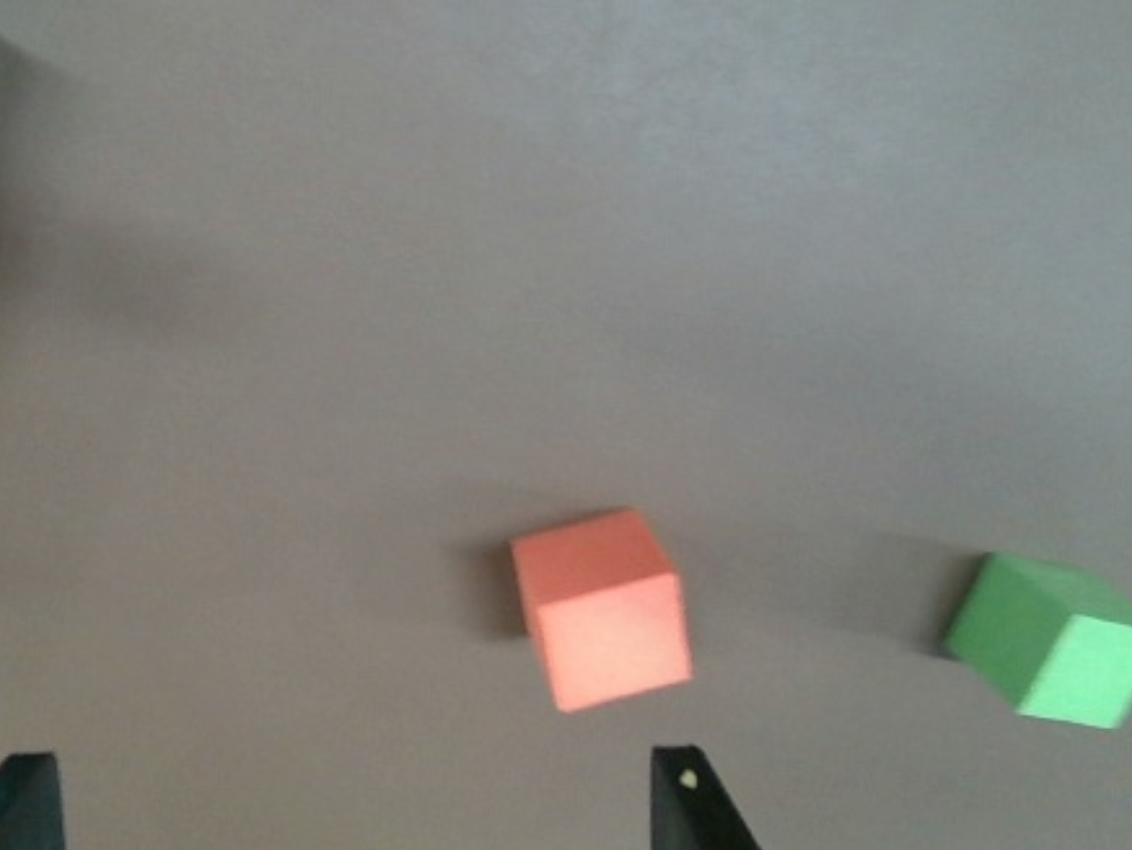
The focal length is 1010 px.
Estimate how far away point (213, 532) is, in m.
0.462
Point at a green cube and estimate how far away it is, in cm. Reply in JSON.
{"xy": [1073, 651], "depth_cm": 48.3}
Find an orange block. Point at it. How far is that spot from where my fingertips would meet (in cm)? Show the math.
Where the fingertips would meet: pixel (359, 763), depth ≈ 16.4 cm
Orange block: pixel (602, 589), depth ≈ 43.3 cm
Ahead = object depth - fingertip depth = 43.3 - 16.4 = 26.9 cm
Right of the fingertips ≈ 8.7 cm
Down from the fingertips ≈ 2.3 cm
Total distance = √(ahead² + right² + down²) = √(26.9² + 8.7² + 2.3²) = 28.4 cm
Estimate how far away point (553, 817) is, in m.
0.557
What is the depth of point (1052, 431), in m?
0.504
